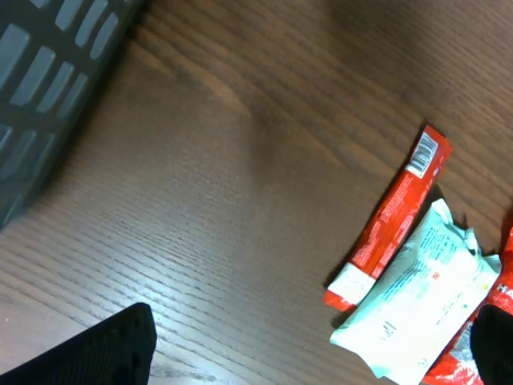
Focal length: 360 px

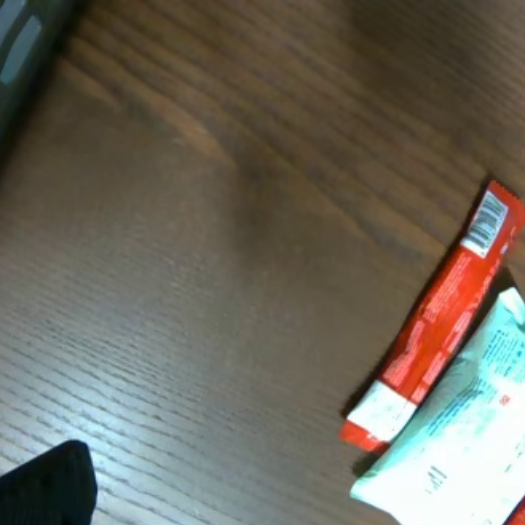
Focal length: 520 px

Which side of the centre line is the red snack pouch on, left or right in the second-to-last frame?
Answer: right
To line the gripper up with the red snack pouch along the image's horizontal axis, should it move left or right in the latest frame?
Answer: right
